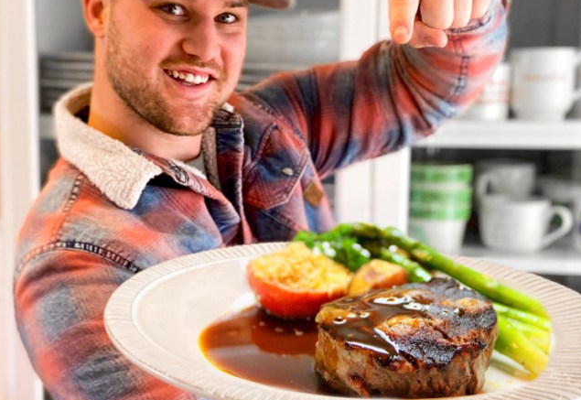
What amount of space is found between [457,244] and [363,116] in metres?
0.58

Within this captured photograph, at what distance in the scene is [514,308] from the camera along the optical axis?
547mm

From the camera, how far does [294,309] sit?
1.97ft

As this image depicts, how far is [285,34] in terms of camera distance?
1038 mm

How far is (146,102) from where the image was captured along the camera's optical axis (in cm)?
65

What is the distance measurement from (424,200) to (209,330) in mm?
826

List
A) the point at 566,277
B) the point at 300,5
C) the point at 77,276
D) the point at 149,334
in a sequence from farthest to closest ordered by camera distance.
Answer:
the point at 566,277 → the point at 300,5 → the point at 77,276 → the point at 149,334

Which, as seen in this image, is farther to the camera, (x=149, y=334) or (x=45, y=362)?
(x=45, y=362)

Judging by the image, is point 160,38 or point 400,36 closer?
point 400,36

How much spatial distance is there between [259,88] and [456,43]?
0.79 feet

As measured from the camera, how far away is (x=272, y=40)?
97 centimetres

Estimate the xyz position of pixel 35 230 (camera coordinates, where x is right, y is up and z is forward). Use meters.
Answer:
(-0.26, -0.03, 0.67)

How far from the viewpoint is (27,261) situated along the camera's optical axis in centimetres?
65

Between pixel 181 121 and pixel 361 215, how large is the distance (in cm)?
60

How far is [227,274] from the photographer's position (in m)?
0.62

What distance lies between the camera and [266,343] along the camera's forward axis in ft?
1.82

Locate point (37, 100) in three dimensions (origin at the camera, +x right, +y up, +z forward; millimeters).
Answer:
(-467, 185, 1226)

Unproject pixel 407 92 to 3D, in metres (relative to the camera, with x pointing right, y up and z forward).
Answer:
(0.14, 0.13, 0.82)

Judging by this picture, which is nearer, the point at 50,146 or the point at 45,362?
the point at 45,362

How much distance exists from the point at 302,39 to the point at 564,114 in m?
0.56

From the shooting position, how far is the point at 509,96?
130cm

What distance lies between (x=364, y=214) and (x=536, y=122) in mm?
369

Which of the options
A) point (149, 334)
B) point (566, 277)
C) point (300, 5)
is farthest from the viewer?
point (566, 277)
